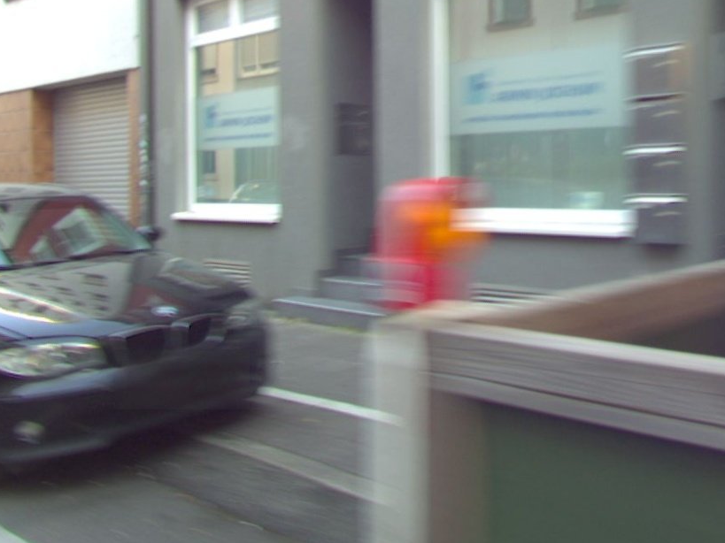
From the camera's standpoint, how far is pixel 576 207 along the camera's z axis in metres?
6.84

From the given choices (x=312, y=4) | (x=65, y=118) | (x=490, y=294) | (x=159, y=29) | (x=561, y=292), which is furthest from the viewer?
(x=65, y=118)

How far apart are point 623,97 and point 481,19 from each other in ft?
5.97

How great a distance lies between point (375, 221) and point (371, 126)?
0.94 m

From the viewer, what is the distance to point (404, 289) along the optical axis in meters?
7.60

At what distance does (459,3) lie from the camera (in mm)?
7479

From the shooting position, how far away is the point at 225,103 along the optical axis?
1009 centimetres

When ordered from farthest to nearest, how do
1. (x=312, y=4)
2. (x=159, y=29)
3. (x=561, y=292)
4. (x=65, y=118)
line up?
(x=65, y=118)
(x=159, y=29)
(x=312, y=4)
(x=561, y=292)

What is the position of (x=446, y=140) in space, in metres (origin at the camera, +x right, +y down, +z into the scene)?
(0.72, -1.07, 7.36)

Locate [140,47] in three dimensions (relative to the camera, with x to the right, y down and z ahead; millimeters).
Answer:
(-2645, -2627, 10821)

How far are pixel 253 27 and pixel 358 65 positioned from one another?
4.51 feet

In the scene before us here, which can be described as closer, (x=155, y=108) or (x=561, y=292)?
(x=561, y=292)

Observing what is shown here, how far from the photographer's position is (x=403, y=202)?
755 centimetres

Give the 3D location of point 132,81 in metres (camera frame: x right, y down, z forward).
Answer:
(-2.83, -2.30, 11.25)

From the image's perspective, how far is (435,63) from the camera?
23.9 ft

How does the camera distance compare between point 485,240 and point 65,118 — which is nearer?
point 485,240

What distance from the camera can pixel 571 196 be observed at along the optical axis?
6.86 meters

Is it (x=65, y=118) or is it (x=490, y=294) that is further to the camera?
(x=65, y=118)

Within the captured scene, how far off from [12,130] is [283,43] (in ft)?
20.4

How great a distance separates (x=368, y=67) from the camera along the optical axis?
8.76 meters

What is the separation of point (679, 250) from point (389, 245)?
2767mm

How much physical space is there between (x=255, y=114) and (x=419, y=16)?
9.23 ft

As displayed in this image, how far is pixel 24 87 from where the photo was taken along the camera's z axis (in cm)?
1368
